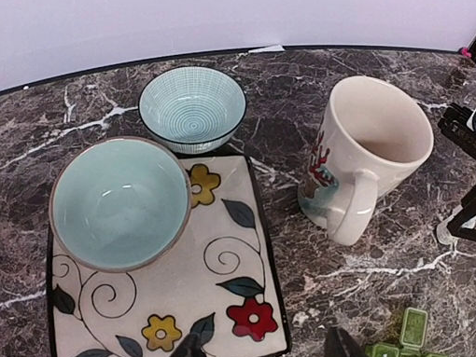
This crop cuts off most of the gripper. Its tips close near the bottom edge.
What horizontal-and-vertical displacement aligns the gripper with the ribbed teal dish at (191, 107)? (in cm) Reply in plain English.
Just 8.1 cm to the left and 1.6 cm up.
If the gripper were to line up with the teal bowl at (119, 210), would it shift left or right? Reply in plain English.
Easy: left.
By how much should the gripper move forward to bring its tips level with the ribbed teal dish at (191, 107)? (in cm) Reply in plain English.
29.0 cm in the pointing direction.
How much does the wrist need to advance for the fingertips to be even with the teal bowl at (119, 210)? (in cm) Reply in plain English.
It's 16.9 cm.
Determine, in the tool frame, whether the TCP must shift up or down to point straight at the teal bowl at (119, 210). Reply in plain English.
For pointing at the teal bowl at (119, 210), the required vertical shift in the end effector's frame is down.
